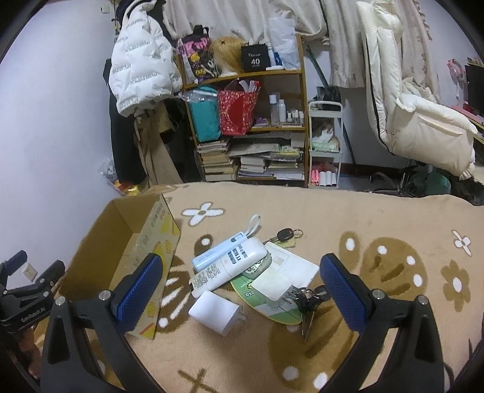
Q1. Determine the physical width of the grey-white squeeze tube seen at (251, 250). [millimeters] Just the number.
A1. 38

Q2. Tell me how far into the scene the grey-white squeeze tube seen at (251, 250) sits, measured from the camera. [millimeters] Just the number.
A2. 278

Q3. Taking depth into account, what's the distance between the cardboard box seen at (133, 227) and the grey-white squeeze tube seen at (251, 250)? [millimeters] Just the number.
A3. 291

